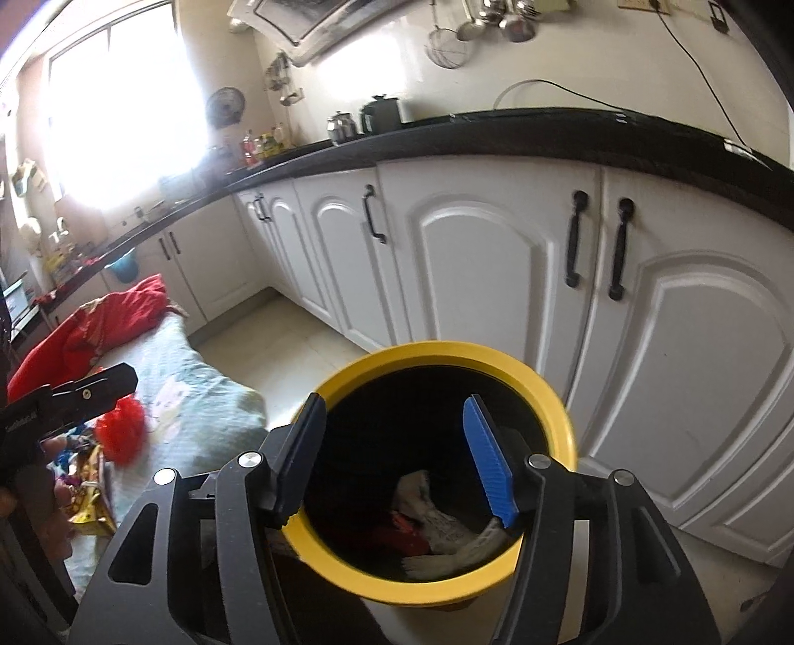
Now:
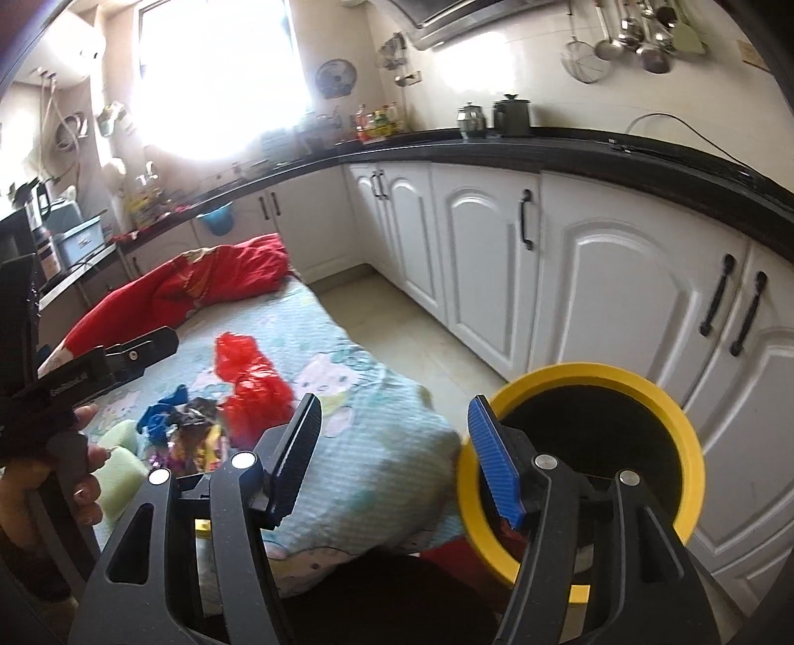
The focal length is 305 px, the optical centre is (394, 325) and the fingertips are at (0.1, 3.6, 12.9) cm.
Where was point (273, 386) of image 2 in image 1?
[125, 406]
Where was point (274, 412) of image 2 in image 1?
[126, 427]
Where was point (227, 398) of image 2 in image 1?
[97, 421]
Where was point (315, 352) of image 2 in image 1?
[168, 374]
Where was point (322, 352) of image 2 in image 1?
[172, 374]
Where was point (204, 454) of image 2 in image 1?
[88, 469]
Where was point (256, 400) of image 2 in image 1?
[113, 419]
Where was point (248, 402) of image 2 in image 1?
[109, 421]
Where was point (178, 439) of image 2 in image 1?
[75, 462]
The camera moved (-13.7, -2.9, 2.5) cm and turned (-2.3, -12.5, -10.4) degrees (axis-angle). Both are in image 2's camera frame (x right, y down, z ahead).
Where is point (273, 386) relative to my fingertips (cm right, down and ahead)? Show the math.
Same point in image 1: (125, 406)
Lens distortion: too large to triangulate
Depth ≈ 25.9 cm
Right of the camera ≈ -11.1 cm
Down from the camera ≈ 5.6 cm
Offset = (right, down, depth) - fingertips = (-11.1, 5.6, 25.9) - (0.1, 3.6, 12.9) = (-11.2, 2.0, 13.0) cm
Is that point where the fingertips would close? no
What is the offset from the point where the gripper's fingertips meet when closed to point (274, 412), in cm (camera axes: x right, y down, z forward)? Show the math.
Same point in image 1: (126, 427)
Lens distortion: too large to triangulate
Depth ≈ 24.9 cm
Right of the camera ≈ -10.7 cm
Down from the camera ≈ 7.7 cm
Offset = (right, down, depth) - fingertips = (-10.7, 7.7, 24.9) - (0.1, 3.6, 12.9) = (-10.8, 4.1, 12.0) cm
Is that point where the fingertips would close? no
